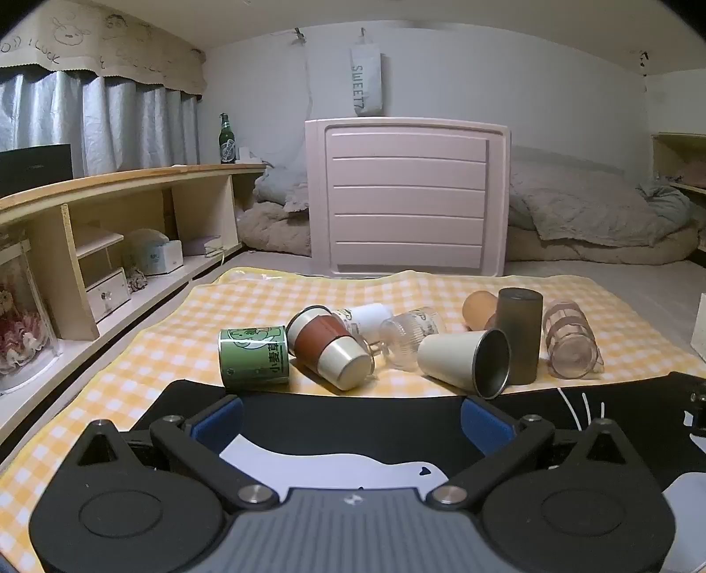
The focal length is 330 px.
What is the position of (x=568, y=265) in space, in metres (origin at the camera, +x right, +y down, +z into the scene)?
(0.703, -0.182, 0.891)

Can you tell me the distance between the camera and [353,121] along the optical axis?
2.299 feet

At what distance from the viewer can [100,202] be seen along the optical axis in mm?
640

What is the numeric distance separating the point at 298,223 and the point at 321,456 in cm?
85.4

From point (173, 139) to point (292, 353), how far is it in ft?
3.797

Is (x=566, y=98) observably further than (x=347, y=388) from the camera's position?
Yes

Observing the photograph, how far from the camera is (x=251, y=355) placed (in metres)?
0.370

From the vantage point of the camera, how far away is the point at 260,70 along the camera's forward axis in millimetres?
1080

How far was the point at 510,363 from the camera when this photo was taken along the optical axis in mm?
378

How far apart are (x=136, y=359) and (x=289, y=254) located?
69.3 centimetres

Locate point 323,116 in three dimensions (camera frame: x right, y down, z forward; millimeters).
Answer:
(-120, -842, 1162)

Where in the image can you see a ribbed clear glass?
[408, 337]

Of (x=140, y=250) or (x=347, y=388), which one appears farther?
(x=140, y=250)

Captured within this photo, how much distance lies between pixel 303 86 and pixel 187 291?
100.5cm

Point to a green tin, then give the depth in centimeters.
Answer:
[254, 353], 37.2 centimeters

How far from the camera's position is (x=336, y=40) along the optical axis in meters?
1.003

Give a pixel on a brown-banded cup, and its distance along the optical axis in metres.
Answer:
(331, 348), 0.400 metres

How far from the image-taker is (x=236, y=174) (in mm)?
1082

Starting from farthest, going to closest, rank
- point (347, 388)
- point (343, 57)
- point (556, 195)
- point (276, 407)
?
point (343, 57) > point (556, 195) > point (347, 388) > point (276, 407)

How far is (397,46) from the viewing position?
1.002 metres

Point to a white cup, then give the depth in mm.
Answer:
(369, 318), 482 mm
